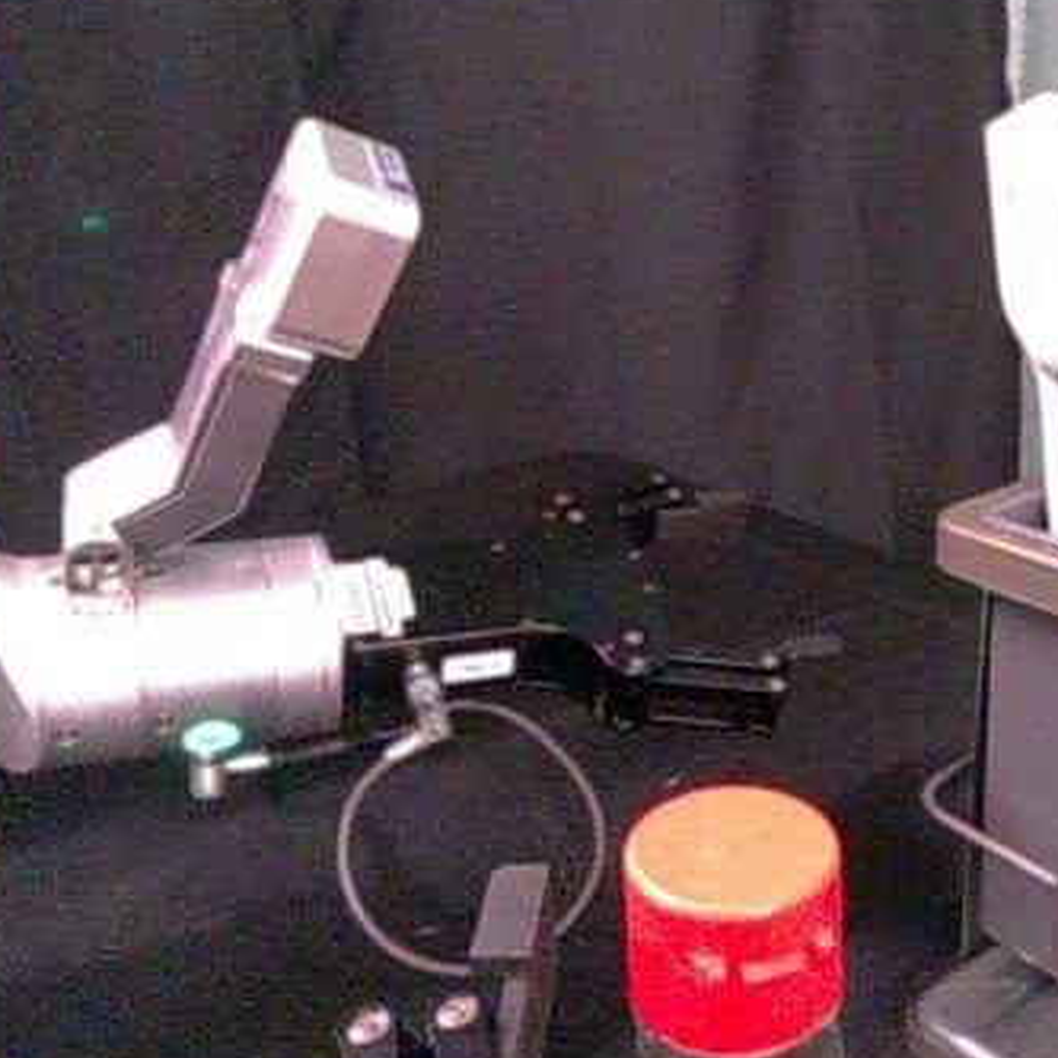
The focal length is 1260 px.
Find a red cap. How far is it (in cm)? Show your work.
Location: (731, 868)
Edge pixels: (729, 788), (737, 1055)
Size in the image = √((737 − 729)² + (1055 − 788)²) = 267 px
Actual size ≈ 3.5 cm
Distance from the camera = focal length × actual size ÷ size in the image = 1260 × 3.5 ÷ 267 = 16.5 cm
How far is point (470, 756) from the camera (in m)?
0.504
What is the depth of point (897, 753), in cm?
51.1
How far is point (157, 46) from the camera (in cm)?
68.3
